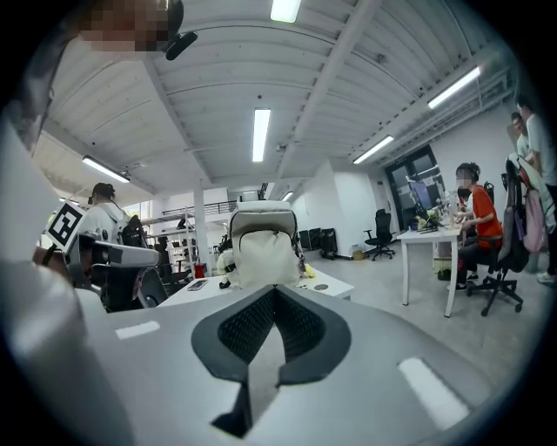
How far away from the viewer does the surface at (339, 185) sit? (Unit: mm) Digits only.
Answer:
3198
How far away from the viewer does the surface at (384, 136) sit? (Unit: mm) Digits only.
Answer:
2177
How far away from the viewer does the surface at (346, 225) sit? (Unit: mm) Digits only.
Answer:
3039
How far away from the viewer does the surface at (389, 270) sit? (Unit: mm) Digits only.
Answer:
1800
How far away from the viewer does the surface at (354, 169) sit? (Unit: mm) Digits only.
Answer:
3416
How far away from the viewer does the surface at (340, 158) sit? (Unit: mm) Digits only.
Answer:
3390
